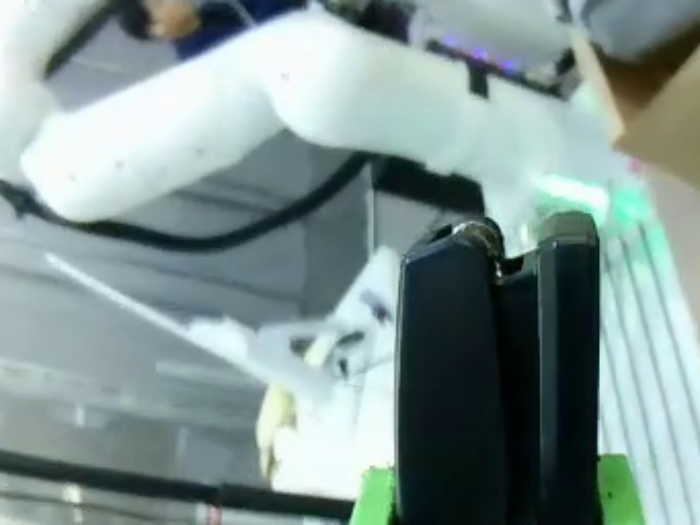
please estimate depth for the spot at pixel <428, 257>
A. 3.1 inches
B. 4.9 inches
B
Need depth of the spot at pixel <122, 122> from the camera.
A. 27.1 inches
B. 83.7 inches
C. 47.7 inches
A
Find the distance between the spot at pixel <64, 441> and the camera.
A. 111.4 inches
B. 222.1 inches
A
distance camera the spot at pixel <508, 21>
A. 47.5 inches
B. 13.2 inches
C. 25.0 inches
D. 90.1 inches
D
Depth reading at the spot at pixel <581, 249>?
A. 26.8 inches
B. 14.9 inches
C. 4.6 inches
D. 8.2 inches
C
